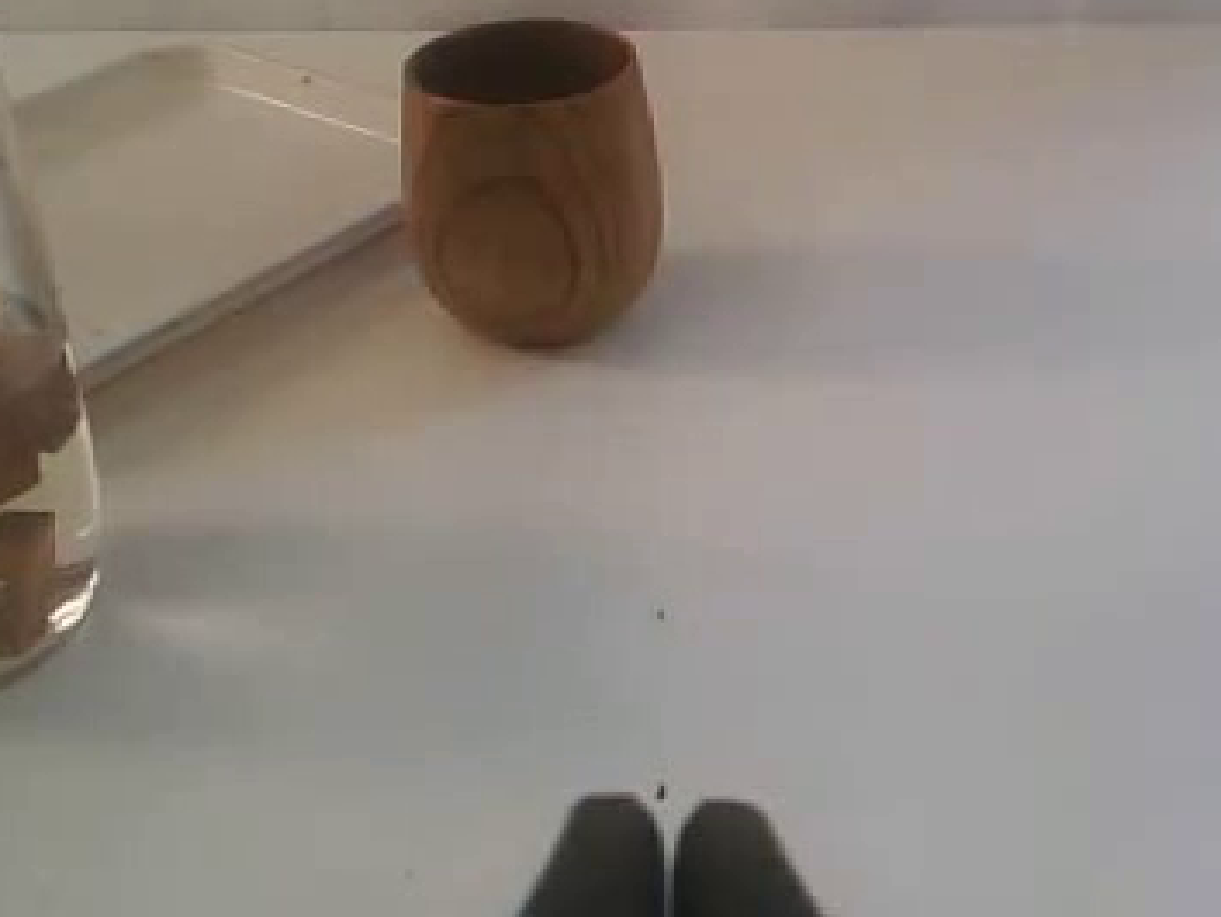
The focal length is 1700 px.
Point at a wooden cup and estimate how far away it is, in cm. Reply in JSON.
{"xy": [527, 126], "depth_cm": 47.1}
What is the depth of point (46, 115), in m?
0.665
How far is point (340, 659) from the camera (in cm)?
40.2
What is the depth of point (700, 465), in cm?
46.5
